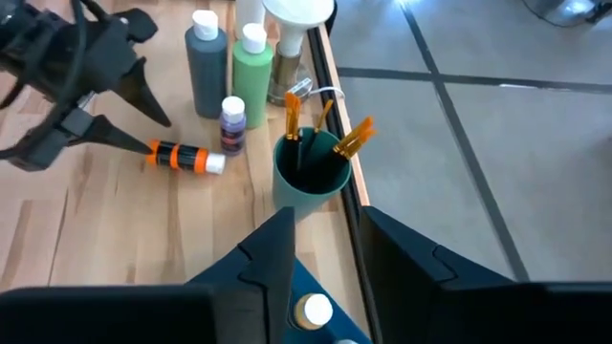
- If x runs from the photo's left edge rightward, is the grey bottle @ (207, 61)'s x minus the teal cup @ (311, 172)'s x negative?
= yes
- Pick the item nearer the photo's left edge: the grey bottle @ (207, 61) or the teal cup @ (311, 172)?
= the grey bottle
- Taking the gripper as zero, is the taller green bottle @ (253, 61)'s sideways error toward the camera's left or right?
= left
